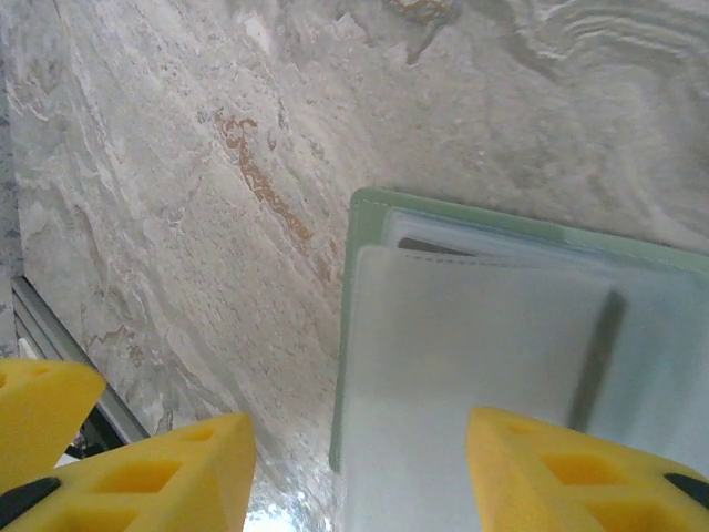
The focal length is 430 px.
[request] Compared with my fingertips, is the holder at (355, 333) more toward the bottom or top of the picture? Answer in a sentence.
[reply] The holder at (355, 333) is nearer the top of the picture than the fingertips.
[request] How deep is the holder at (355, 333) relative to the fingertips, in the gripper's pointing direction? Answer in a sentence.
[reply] The holder at (355, 333) is 5.3 cm ahead.
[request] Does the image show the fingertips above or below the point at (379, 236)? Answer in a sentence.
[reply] The fingertips appear below the point at (379, 236) in the image.
